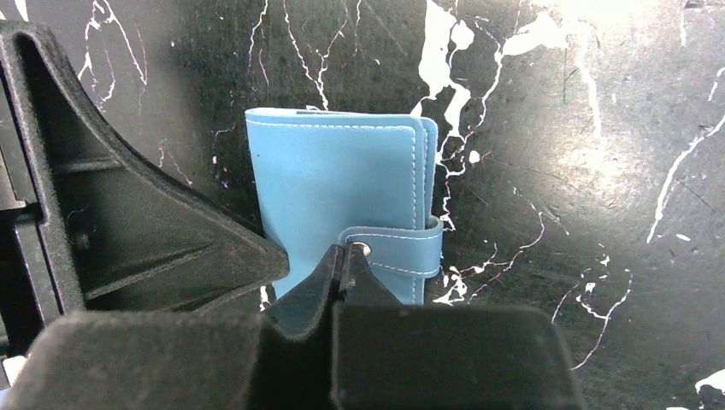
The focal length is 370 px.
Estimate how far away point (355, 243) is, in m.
0.151
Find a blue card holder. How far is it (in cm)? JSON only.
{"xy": [343, 164], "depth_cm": 14.0}
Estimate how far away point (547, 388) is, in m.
0.029
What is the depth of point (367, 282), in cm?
10.0
